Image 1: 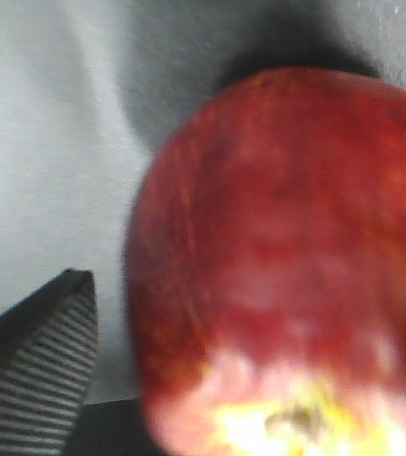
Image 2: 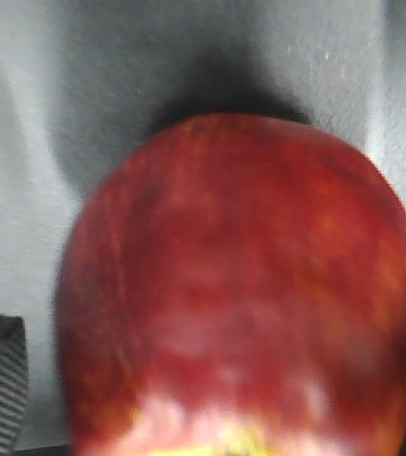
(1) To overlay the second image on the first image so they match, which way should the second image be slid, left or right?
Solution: right
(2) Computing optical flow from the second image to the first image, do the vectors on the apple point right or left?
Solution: right
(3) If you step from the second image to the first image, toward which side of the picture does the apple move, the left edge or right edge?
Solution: right edge
